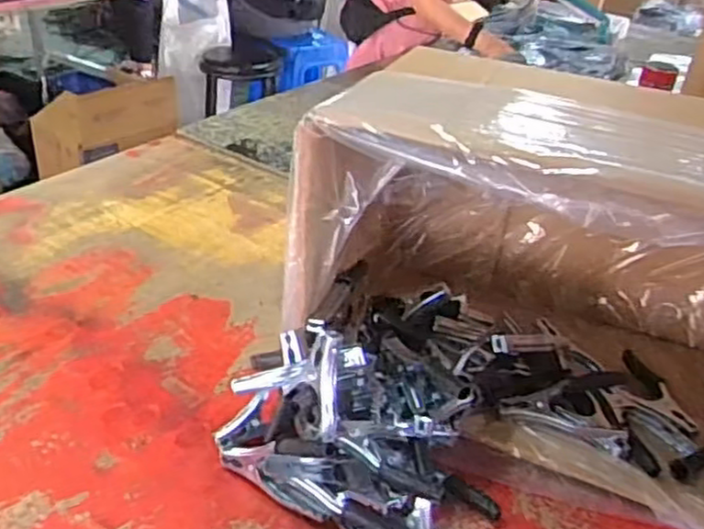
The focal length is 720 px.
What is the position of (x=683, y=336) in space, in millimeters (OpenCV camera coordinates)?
(423, 92, 928)

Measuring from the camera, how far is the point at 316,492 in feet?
2.246

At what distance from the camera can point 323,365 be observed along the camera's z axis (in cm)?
67.5

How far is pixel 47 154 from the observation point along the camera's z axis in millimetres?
2674

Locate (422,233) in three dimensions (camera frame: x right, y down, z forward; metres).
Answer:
(0.099, -0.043, 1.016)

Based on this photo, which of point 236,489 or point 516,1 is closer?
point 236,489

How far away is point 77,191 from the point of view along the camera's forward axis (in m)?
1.244

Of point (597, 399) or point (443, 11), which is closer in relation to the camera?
point (597, 399)

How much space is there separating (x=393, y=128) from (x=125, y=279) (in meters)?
0.550

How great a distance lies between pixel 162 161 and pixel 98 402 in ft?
2.293

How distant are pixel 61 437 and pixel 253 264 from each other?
40.6 cm

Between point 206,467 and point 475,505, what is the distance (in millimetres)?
277

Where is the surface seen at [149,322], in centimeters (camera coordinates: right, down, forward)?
(-27.1, 7.8, 95.6)

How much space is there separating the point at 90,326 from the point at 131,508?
1.025ft

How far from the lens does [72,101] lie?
99.67 inches

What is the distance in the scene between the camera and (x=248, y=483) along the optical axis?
72.6 centimetres

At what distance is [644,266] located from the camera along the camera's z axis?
3.093ft

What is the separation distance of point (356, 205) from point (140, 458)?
34.9 cm

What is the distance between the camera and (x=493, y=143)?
616 mm

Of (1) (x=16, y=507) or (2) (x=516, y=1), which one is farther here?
(2) (x=516, y=1)

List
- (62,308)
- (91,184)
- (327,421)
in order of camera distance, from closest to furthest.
(327,421), (62,308), (91,184)

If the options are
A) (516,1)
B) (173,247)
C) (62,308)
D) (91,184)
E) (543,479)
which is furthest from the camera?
(516,1)

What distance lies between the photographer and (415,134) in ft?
2.087
